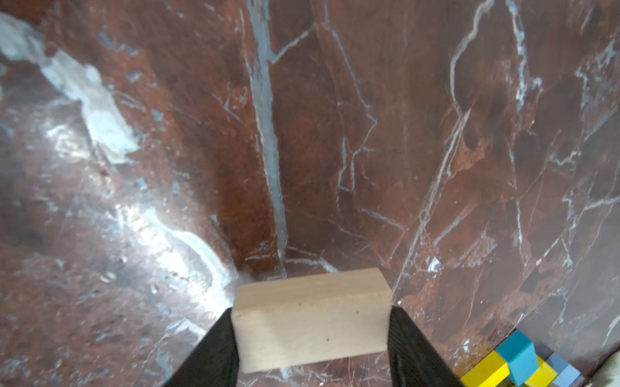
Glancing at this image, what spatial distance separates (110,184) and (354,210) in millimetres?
100

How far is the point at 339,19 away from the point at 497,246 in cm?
18.0

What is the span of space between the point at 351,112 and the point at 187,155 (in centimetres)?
6.8

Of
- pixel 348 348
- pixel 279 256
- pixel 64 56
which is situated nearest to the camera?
pixel 64 56

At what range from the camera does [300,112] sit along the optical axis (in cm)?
9.4

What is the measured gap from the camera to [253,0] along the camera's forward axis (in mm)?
77

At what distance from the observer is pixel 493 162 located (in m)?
0.136

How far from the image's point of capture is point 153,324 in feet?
0.351

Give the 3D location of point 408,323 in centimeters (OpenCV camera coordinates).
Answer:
(3.5, 4.4, 8.2)

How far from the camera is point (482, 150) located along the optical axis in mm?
130

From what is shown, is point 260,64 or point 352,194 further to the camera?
point 352,194

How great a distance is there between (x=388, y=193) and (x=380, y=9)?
76 millimetres

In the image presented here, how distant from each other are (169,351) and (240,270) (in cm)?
5.2

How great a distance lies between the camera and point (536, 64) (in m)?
0.121

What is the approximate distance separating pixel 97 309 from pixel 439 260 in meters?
0.183

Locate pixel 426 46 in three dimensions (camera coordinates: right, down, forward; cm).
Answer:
(5.2, -6.1, 10.0)

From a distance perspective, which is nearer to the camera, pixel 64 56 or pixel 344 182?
pixel 64 56

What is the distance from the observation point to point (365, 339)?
90 millimetres

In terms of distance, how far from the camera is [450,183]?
132 mm

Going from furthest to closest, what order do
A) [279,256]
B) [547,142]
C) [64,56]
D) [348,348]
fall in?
[547,142] → [279,256] → [348,348] → [64,56]

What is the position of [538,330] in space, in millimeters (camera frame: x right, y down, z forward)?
(243, 136, 241)

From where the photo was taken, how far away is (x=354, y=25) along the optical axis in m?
0.089

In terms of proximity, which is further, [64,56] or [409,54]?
[409,54]
